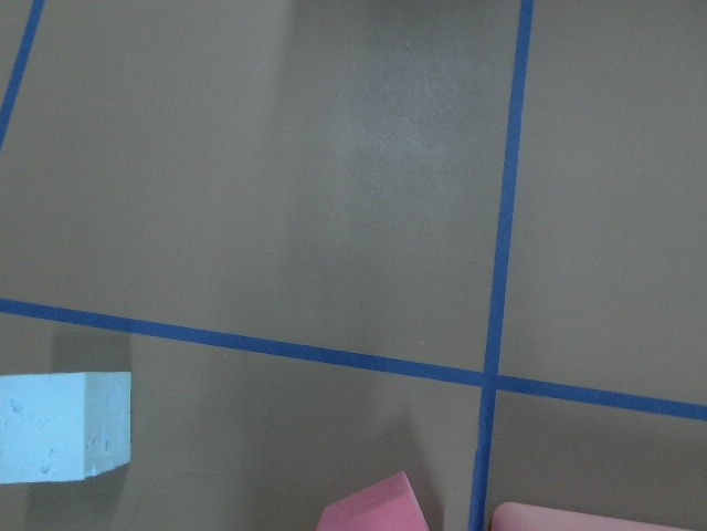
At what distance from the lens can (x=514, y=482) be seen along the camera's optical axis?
0.35 metres

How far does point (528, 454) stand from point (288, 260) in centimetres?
21.7

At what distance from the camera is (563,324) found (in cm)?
36.4

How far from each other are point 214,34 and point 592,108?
1.004 ft

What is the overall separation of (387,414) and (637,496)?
0.581 feet

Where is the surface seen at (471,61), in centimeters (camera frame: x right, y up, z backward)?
(9.3, 16.0, -40.3)

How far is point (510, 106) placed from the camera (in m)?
0.40

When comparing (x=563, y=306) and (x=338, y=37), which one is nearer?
(x=563, y=306)

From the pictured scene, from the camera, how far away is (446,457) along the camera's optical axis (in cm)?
35.2

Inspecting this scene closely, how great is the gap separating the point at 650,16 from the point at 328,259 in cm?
32.1

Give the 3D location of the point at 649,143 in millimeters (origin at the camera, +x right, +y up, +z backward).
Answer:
(224, 91, -386)

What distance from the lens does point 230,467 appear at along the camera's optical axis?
1.167 ft

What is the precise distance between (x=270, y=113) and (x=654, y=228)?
0.993 feet

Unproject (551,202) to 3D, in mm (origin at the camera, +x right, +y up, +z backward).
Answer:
(148, 45, -380)

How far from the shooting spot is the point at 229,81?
1.339 feet

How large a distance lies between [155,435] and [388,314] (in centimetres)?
18.6

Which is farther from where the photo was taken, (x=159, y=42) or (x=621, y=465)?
(x=159, y=42)

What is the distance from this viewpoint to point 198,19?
1.375ft

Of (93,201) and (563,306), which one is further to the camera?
(93,201)

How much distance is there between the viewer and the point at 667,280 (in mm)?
367

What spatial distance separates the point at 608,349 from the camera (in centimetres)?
36.0
